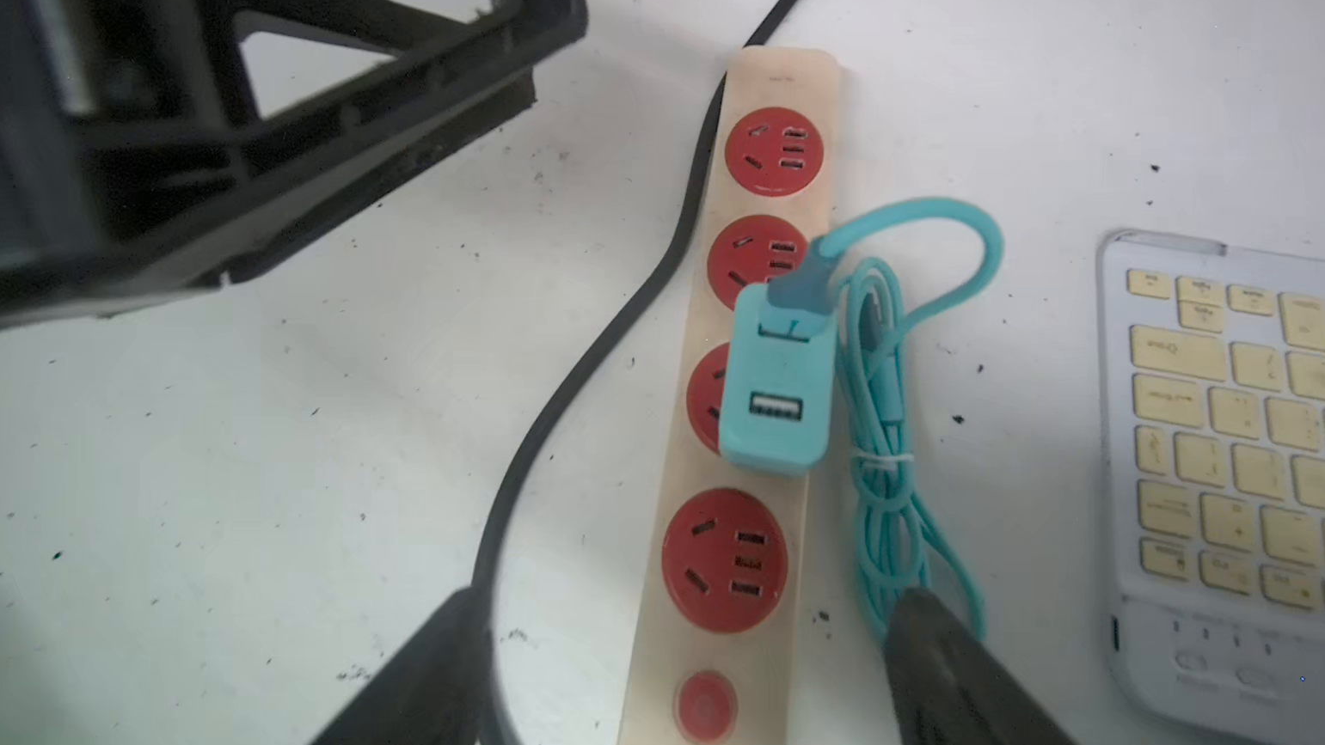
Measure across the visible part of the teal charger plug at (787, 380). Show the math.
Actual size ≈ 2.6 cm
Edge pixels: (726, 373), (832, 386)
Size in pixels = √((832 − 726)² + (386 − 373)²) = 107 px
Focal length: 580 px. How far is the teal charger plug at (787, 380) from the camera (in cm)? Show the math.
Depth = focal length × actual size / size in pixels = 580 × 2.6 / 107 = 14.1 cm
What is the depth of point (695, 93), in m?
0.28
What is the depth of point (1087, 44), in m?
0.27
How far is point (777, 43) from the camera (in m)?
0.28
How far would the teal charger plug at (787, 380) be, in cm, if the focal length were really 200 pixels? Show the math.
Depth = focal length × actual size / size in pixels = 200 × 2.6 / 107 = 4.9 cm
